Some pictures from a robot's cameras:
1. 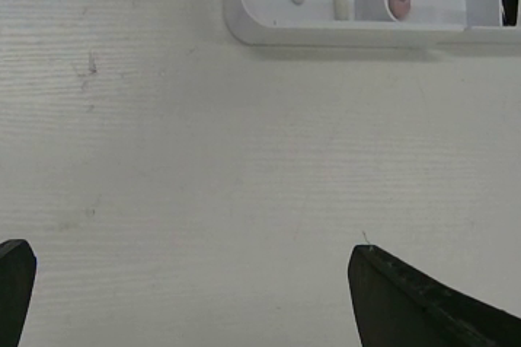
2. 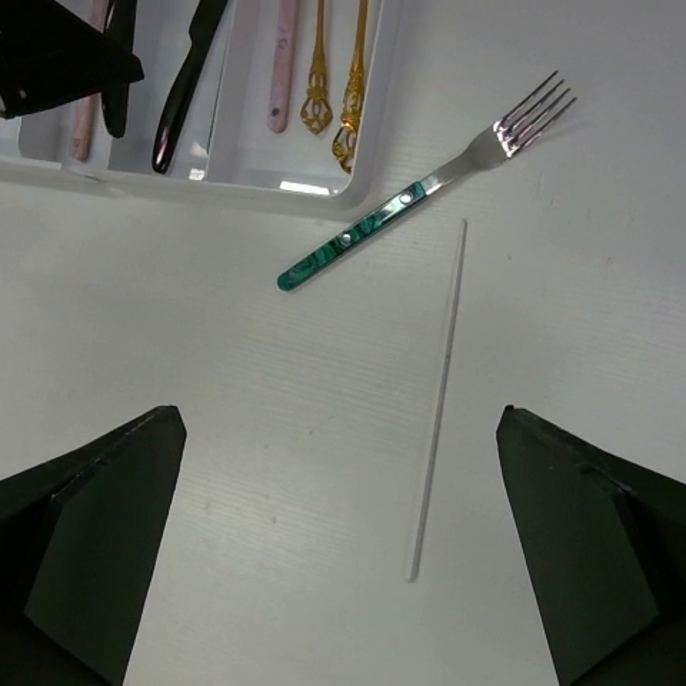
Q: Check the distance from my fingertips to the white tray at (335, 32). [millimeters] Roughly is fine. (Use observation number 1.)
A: ~220 millimetres.
